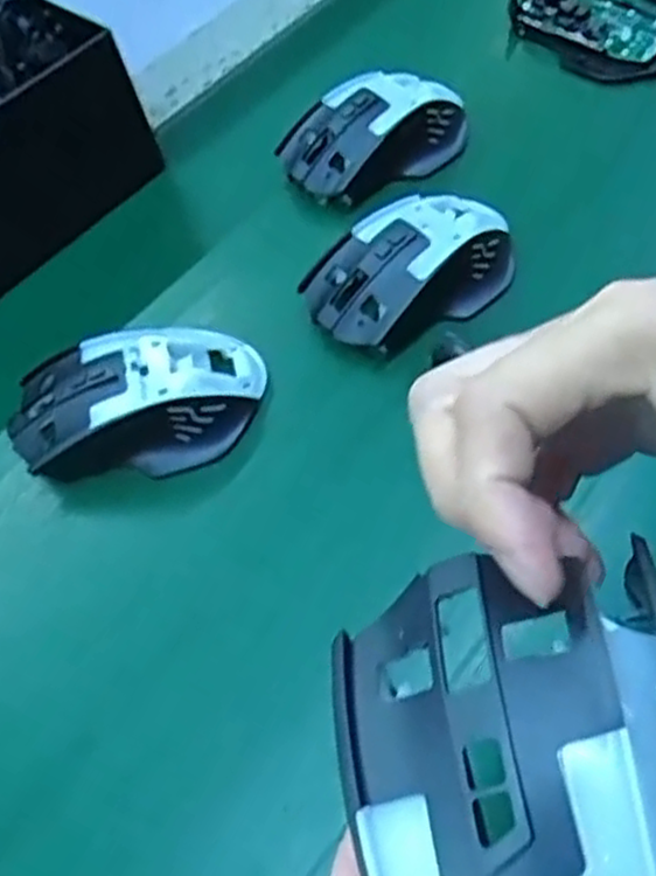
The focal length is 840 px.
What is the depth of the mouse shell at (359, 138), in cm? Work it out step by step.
Edges: (283, 169), (461, 98)
True size ≈ 11.1 cm
Apparent size = √((461 − 283)² + (169 − 98)²) = 192 px
Distance from the camera = focal length × true size ÷ apparent size = 840 × 11.1 ÷ 192 = 48.6 cm
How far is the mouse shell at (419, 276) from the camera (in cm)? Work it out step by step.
Edges: (310, 318), (506, 225)
True size ≈ 10.9 cm
Apparent size = √((506 − 310)² + (318 − 225)²) = 217 px
Distance from the camera = focal length × true size ÷ apparent size = 840 × 10.9 ÷ 217 = 42.2 cm
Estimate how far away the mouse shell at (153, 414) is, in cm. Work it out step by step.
Edges: (18, 405), (263, 397)
True size ≈ 11.5 cm
Apparent size = √((263 − 18)² + (405 − 397)²) = 245 px
Distance from the camera = focal length × true size ÷ apparent size = 840 × 11.5 ÷ 245 = 39.4 cm
